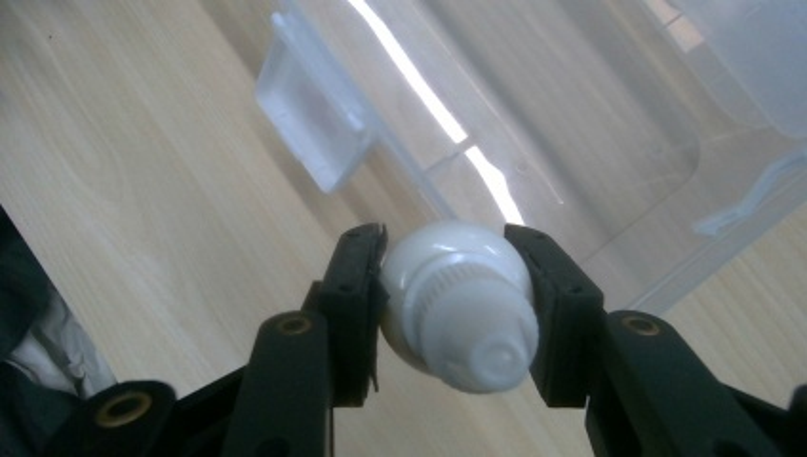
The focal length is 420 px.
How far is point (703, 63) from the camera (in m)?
0.274
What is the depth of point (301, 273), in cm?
26.1
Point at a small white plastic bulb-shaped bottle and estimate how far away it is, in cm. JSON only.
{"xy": [457, 320], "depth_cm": 6.8}
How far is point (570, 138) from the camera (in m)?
0.269
